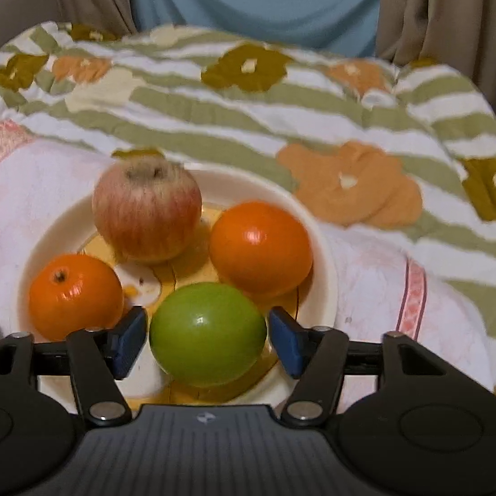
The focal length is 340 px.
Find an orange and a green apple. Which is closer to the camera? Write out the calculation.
Orange: at (261, 250), depth ~ 17.5 cm
Green apple: at (208, 333), depth ~ 11.8 cm
Comparison: 11.8 < 17.5
Closer to the camera: green apple
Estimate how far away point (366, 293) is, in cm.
20.3
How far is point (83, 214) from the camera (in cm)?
24.2
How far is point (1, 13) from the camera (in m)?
1.024
